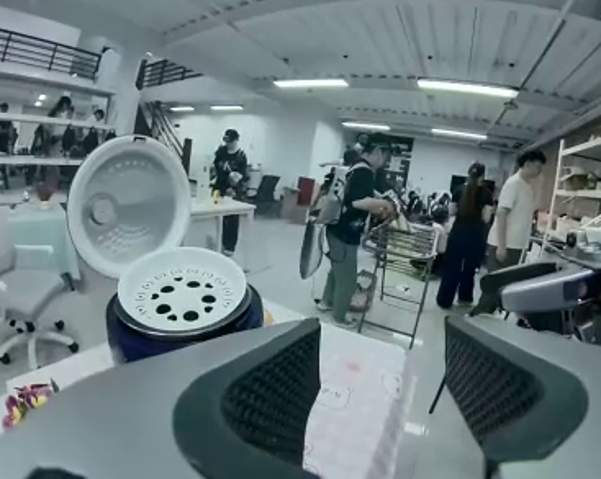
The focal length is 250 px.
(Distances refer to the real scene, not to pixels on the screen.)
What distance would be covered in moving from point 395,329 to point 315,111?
390.9 cm

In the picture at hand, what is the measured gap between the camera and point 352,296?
2.15 metres

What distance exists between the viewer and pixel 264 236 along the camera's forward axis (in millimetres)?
4211

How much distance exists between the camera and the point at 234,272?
0.52m

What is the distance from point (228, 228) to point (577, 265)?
340.6cm

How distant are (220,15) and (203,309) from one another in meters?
3.23

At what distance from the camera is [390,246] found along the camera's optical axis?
169.3cm

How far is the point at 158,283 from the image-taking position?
494mm

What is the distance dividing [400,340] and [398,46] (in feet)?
10.58

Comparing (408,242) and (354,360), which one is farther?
(408,242)

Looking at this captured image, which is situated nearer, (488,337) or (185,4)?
(488,337)

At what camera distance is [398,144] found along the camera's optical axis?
13.187 ft

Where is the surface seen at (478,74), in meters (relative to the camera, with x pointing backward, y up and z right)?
(-2.249, 2.211, 2.263)

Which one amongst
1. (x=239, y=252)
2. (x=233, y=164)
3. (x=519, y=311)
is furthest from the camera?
(x=239, y=252)

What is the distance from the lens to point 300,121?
4410 mm

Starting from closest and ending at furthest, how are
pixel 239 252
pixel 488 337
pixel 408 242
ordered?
pixel 488 337, pixel 408 242, pixel 239 252

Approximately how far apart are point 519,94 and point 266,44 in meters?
3.71

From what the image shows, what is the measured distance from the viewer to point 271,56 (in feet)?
10.19

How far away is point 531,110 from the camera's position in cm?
241.2

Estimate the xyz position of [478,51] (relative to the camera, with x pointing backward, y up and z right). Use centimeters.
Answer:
(-178.7, 212.5, 188.1)

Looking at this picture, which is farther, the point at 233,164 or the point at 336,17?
the point at 233,164

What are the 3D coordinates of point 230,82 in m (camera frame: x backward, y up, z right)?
(-3.912, 2.635, -1.364)

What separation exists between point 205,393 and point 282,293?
8.618 feet
